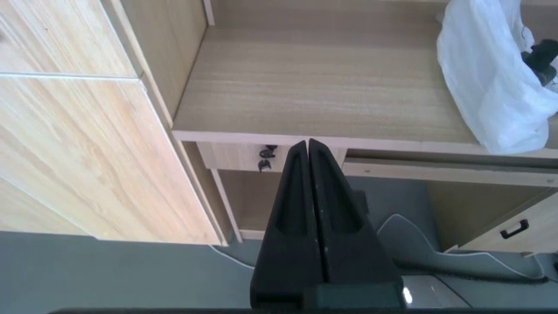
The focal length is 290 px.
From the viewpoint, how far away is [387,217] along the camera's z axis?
1.176 meters

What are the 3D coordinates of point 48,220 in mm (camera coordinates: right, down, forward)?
(-725, 201, 912)

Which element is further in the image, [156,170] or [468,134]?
[156,170]

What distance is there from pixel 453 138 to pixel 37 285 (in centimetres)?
136.3

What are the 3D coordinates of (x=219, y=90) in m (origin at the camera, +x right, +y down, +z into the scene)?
(-0.117, -0.129, 0.573)

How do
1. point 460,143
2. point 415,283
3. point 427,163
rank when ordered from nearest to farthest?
point 460,143
point 427,163
point 415,283

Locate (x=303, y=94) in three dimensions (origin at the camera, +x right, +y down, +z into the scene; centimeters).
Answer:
(4.6, -12.1, 57.0)

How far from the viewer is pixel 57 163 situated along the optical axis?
63.1 cm

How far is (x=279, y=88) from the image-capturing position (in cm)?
57.7

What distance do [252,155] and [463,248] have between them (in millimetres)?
884

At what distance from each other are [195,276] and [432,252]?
0.891 meters

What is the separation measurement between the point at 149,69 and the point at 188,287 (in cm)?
84.4

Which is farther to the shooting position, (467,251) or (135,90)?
(467,251)

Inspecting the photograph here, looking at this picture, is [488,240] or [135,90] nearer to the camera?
[135,90]

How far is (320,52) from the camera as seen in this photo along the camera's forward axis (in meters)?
0.651

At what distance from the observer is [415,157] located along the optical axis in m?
0.597

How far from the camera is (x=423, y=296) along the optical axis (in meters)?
1.003

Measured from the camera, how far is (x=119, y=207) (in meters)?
0.795

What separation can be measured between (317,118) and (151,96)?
28.0 centimetres

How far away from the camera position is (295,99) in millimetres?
561

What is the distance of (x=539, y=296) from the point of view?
3.378ft

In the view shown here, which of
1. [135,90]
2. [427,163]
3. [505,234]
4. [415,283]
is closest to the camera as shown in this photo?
[135,90]

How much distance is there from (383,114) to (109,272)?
1081mm
